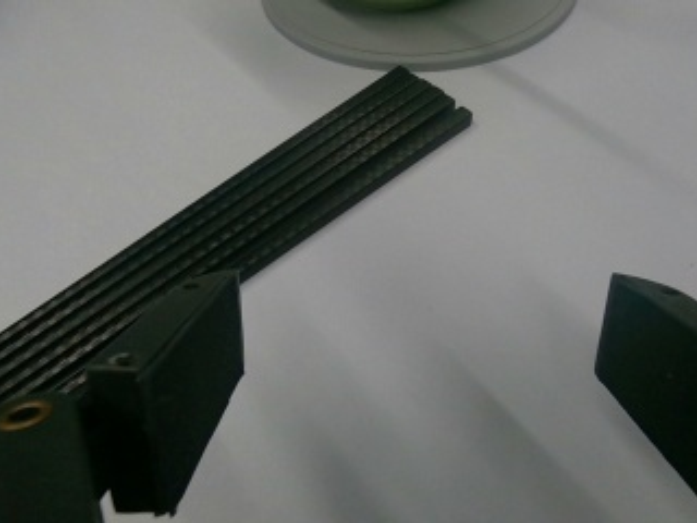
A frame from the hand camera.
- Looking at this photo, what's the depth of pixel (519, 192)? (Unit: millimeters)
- 161 millimeters
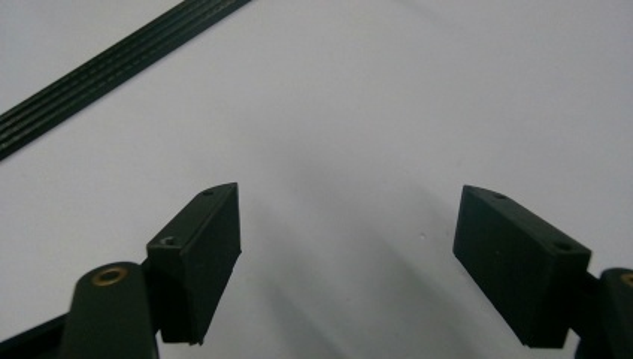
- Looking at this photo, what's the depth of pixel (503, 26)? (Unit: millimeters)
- 183 millimeters
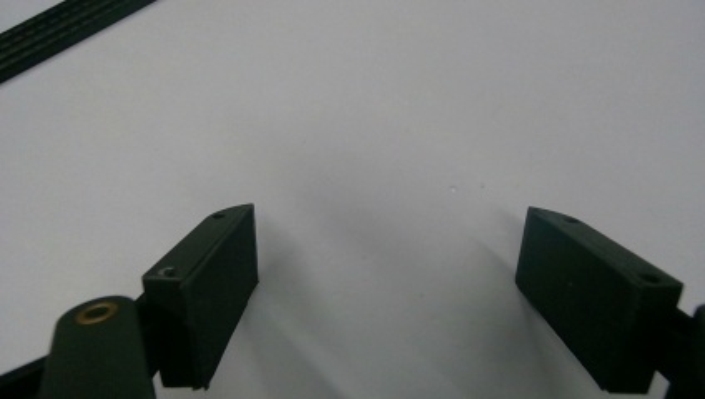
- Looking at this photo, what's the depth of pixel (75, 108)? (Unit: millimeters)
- 134 millimeters
